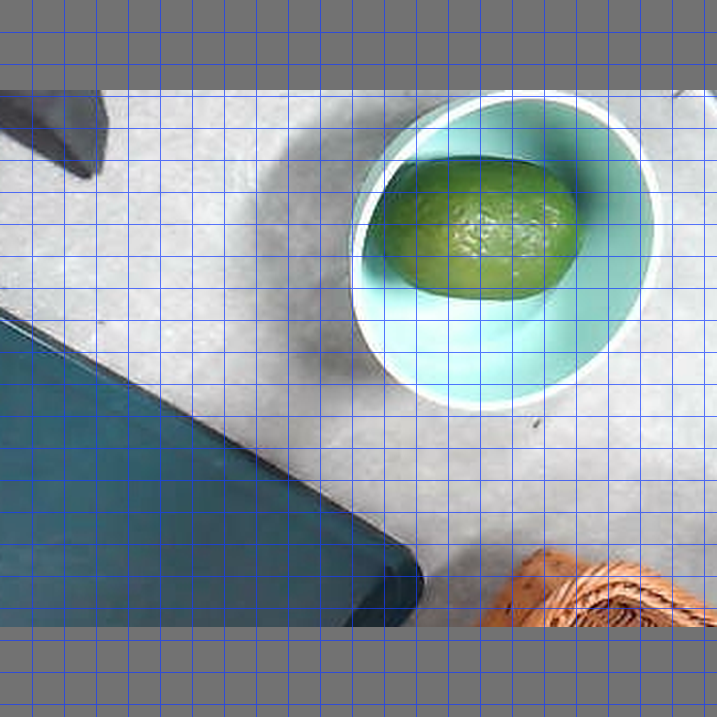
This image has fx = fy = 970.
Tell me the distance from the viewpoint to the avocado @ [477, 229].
341mm.
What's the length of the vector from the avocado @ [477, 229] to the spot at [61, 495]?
195mm.
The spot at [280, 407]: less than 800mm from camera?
Yep.
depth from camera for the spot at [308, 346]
401mm.
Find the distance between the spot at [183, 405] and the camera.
397mm.
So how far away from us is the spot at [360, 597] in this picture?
458mm.
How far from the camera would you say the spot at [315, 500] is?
427mm.
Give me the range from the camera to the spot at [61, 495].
396mm.
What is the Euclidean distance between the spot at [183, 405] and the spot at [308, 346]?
55mm.
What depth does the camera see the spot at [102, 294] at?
370mm.
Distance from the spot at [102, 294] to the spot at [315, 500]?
127mm.
